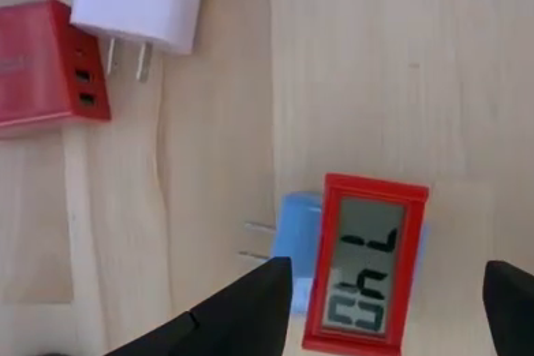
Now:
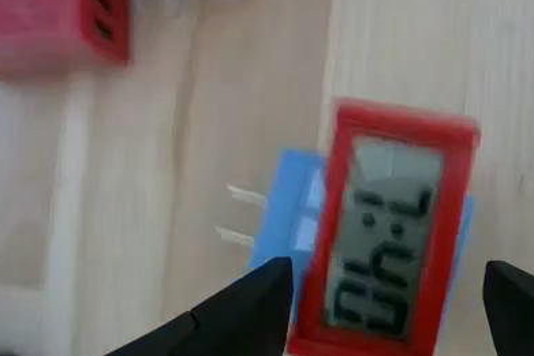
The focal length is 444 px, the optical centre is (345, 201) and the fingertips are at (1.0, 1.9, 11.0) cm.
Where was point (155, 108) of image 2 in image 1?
[138, 151]
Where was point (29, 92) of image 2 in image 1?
[27, 146]
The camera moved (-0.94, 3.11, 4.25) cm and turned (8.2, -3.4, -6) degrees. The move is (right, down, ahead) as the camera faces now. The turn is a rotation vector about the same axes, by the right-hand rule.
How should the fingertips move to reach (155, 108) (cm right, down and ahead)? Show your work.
Same point in image 1: (138, 151)
Lens distortion: small
With the camera's turn undone = (138, 151) rotated by (-8.2, 3.4, 6) degrees = (174, 196)
Parallax in y = 196 - 108 = 88 px
Pixels from centre = 196 - 201 = -5 px
Depth = (focal length * move down - pixels from centre * move ahead) / parallax = (444 * 3.11 - (-5) * 4.25) / 88 = (1380.84 - (-21.25)) / 88 = 1402.09 / 88 = 15.9 cm
Right of the camera = (x - centre x) * depth / focal length = (155 - 345) * 15.9 / 444 = -6.8 cm
Down from the camera = (y - centre y) * depth / focal length = (108 - 201) * 15.9 / 444 = -3.3 cm
From the fingertips = (right, down, depth) - fingertips = (-6.8, -3.3, 15.9) - (1.0, 1.9, 11.0) = (-7.8, -5.2, 4.9) cm
If I closed now, would that point be between the fingertips? no
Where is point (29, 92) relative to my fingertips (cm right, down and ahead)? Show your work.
Same point in image 1: (27, 146)
Lens distortion: small
With the camera's turn undone = (27, 146) rotated by (-8.2, 3.4, 6) degrees = (73, 181)
Parallax in y = 181 - 92 = 89 px
Pixels from centre = 181 - 201 = -20 px
Depth = (focal length * move down - pixels from centre * move ahead) / parallax = (444 * 3.11 - (-20) * 4.25) / 89 = (1380.84 - (-85)) / 89 = 1465.84 / 89 = 16.5 cm
Right of the camera = (x - centre x) * depth / focal length = (29 - 345) * 16.5 / 444 = -11.7 cm
Down from the camera = (y - centre y) * depth / focal length = (92 - 201) * 16.5 / 444 = -4.1 cm
From the fingertips = (right, down, depth) - fingertips = (-11.7, -4.1, 16.5) - (1.0, 1.9, 11.0) = (-12.7, -6.0, 5.5) cm
If I closed now, would that point be between the fingertips? no
